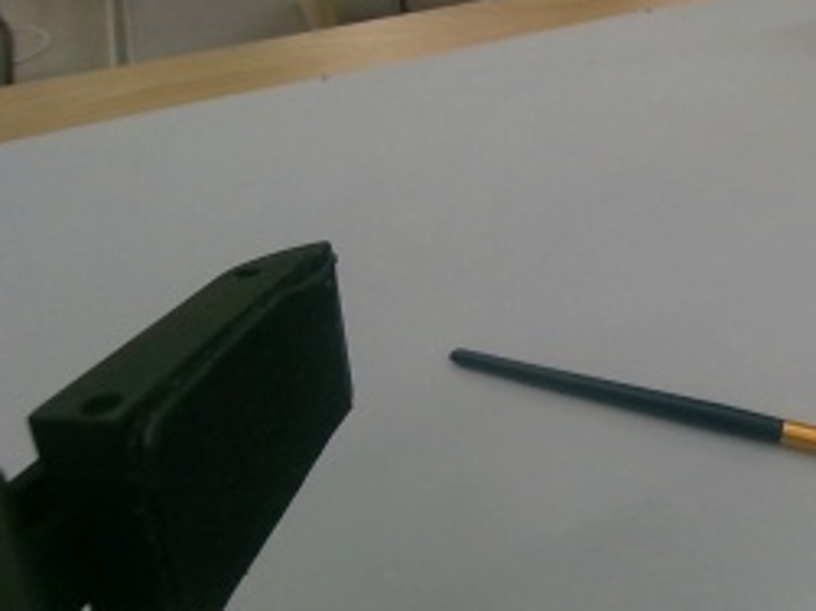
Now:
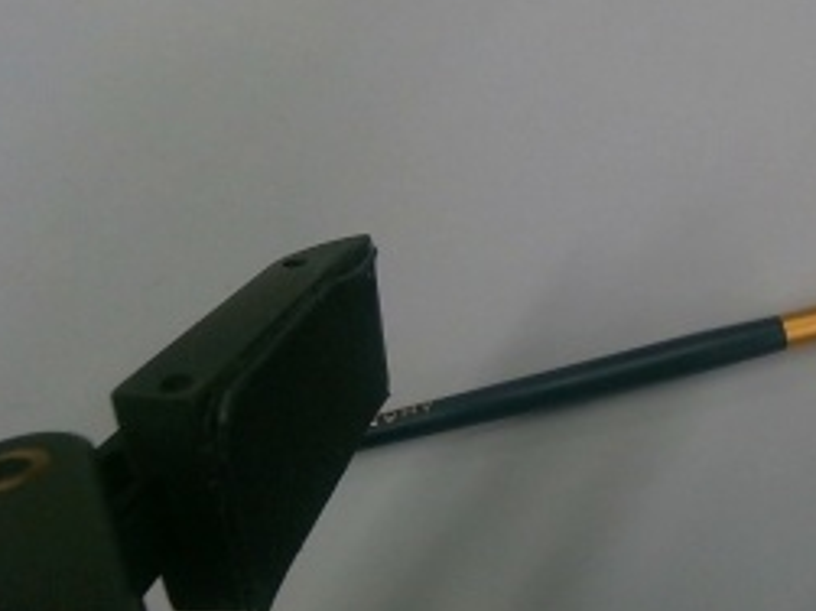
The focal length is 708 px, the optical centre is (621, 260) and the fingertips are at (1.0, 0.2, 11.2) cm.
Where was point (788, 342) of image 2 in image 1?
[781, 439]
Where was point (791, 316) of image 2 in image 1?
[788, 423]
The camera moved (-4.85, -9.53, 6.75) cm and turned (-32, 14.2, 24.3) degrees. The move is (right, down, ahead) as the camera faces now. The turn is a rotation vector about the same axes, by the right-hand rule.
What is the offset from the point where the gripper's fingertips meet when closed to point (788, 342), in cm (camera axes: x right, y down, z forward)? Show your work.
Same point in image 1: (781, 439)
Lens distortion: small
With the camera's turn undone = (781, 439) rotated by (32, -14.2, -24.3) degrees = (580, -3)
Parallax in y = -3 - 342 = -345 px
Pixels from centre = -3 - 260 = -263 px
Depth = (focal length × move down - pixels from centre × move ahead) / parallax = (708 × (-9.53) - (-263) × 6.75) / (-345) = (-6747.24 - (-1775.25)) / (-345) = -4971.99 / (-345) = 14.4 cm
Right of the camera = (x - centre x) × depth / focal length = (788 - 621) × 14.4 / 708 = 3.4 cm
Down from the camera = (y - centre y) × depth / focal length = (342 - 260) × 14.4 / 708 = 1.7 cm
Offset = (right, down, depth) - fingertips = (3.4, 1.7, 14.4) - (1.0, 0.2, 11.2) = (2.4, 1.5, 3.2) cm
Between the fingers? no
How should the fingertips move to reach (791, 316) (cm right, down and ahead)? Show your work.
Same point in image 1: (788, 423)
Lens distortion: small
With the camera's turn undone = (788, 423) rotated by (32, -14.2, -24.3) degrees = (580, -22)
Parallax in y = -22 - 316 = -338 px
Pixels from centre = -22 - 260 = -282 px
Depth = (focal length × move down - pixels from centre × move ahead) / parallax = (708 × (-9.53) - (-282) × 6.75) / (-338) = (-6747.24 - (-1903.5)) / (-338) = -4843.74 / (-338) = 14.3 cm
Right of the camera = (x - centre x) × depth / focal length = (791 - 621) × 14.3 / 708 = 3.4 cm
Down from the camera = (y - centre y) × depth / focal length = (316 - 260) × 14.3 / 708 = 1.1 cm
Offset = (right, down, depth) - fingertips = (3.4, 1.1, 14.3) - (1.0, 0.2, 11.2) = (2.4, 0.9, 3.1) cm
Between the fingers? no
